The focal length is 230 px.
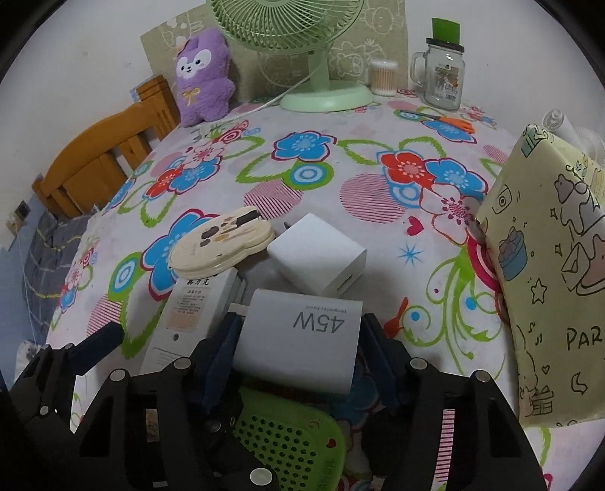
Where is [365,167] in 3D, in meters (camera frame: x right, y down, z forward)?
(0.063, -0.088, 0.206)

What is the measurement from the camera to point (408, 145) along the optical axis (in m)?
0.23

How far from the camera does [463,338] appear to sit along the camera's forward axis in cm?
10.6

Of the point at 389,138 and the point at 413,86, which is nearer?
the point at 389,138

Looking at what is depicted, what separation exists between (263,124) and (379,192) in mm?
234

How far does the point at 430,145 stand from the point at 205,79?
0.40 metres

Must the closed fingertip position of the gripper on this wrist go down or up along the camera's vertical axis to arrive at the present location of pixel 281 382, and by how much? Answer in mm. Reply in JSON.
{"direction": "down", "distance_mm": 20}

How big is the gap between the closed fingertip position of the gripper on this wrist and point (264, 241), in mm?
54

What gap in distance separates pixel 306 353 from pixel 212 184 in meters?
0.20

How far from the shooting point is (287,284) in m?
0.15

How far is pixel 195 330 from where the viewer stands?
0.356 feet

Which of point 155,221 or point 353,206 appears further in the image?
point 155,221

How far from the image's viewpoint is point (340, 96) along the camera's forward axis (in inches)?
11.92

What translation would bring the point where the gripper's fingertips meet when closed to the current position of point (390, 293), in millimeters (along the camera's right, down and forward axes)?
(52, -16, 2)

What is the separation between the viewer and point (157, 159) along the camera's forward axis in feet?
1.06

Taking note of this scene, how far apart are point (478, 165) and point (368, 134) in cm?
14.0

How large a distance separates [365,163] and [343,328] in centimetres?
17.2

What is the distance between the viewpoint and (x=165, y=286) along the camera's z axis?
16.0cm

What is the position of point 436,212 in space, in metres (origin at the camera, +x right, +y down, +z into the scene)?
(0.110, -0.038, 0.163)

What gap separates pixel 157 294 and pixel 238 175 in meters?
0.14

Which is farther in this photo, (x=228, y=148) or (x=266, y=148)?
(x=228, y=148)

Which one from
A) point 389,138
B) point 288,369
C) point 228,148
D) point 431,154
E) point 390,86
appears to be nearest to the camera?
point 288,369

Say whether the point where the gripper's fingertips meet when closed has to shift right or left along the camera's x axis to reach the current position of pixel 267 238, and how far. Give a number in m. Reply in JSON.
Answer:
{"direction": "left", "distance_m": 0.022}

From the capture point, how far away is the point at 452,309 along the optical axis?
0.12 meters

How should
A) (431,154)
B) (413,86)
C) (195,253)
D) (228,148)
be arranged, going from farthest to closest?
(413,86), (228,148), (431,154), (195,253)

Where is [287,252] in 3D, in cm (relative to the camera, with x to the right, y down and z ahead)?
(-0.8, -0.3, 13.2)

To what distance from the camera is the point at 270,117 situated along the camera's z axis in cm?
32.7
